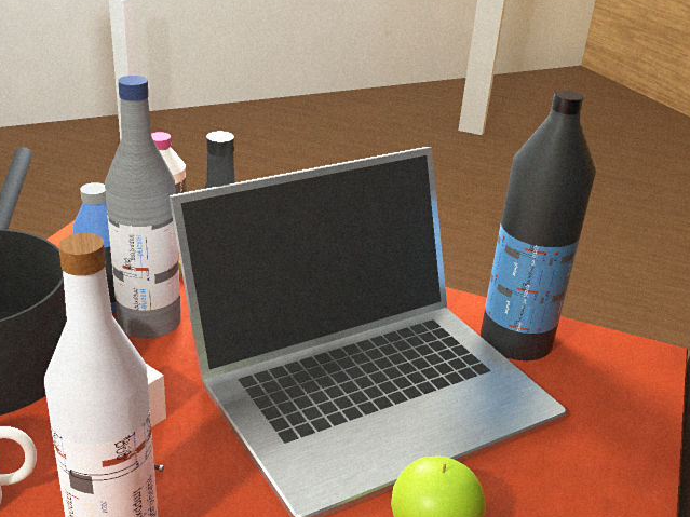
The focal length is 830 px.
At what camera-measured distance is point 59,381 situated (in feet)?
1.955

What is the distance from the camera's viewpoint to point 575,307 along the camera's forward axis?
277.4 centimetres

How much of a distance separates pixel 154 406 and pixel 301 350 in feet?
0.628

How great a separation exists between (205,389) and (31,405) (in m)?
0.181

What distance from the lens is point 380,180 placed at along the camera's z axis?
0.979 meters

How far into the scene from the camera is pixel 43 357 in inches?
33.61

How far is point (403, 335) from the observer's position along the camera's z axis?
994 millimetres

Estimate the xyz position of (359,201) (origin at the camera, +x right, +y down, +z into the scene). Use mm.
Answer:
(16, -66, 968)

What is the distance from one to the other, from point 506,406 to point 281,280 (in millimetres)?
282

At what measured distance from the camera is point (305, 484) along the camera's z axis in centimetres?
77.9

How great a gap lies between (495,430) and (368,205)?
0.294 meters

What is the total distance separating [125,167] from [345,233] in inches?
10.12

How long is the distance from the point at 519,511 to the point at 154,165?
0.509 meters

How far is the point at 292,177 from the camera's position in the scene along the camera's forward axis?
921 millimetres

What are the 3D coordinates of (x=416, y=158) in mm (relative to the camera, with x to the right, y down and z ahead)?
(85, -120, 1001)

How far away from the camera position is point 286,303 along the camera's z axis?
3.076ft

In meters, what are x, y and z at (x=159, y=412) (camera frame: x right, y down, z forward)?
(-0.191, 0.158, 0.846)

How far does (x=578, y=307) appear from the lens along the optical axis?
2775 millimetres
